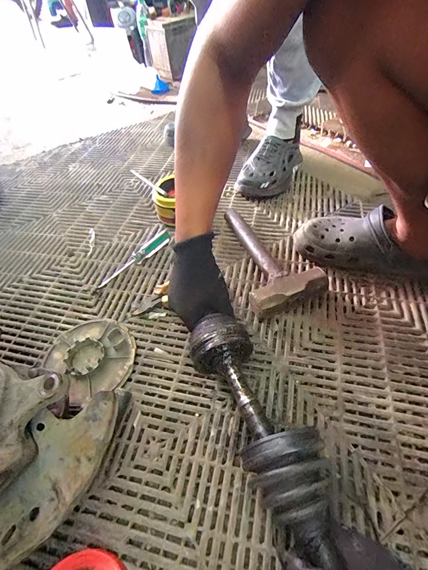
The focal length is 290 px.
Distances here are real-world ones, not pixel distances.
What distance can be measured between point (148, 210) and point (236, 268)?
0.28 metres

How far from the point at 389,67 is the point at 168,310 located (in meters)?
0.40

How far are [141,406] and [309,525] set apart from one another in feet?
0.77

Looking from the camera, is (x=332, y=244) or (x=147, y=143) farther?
(x=147, y=143)

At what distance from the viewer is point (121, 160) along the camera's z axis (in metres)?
0.83

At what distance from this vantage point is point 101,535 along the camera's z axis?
11.99 inches

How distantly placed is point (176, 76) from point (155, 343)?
49.00 inches

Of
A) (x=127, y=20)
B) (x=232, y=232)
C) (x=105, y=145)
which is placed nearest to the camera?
(x=232, y=232)

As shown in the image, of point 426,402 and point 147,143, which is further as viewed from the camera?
point 147,143

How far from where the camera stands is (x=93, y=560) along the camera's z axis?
0.944 ft

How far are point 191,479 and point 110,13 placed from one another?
1.76 metres

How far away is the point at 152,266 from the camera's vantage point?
549mm

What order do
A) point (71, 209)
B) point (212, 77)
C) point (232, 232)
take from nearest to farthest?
point (212, 77) < point (232, 232) < point (71, 209)

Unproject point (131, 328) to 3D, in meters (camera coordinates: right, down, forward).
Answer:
(-0.136, 0.071, 0.471)

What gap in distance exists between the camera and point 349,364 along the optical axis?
1.325 ft

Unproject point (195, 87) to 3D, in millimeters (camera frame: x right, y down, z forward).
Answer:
(-20, -211, 305)

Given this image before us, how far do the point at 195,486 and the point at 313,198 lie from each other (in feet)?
1.94

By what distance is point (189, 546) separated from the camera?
29.5cm

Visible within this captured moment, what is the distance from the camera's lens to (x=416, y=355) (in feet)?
1.31

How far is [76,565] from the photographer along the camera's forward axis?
285 mm

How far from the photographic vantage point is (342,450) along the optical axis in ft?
1.11

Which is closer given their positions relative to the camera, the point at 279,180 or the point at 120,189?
the point at 279,180

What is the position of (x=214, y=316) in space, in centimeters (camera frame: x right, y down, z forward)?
(0.0, 4.2, 38.3)
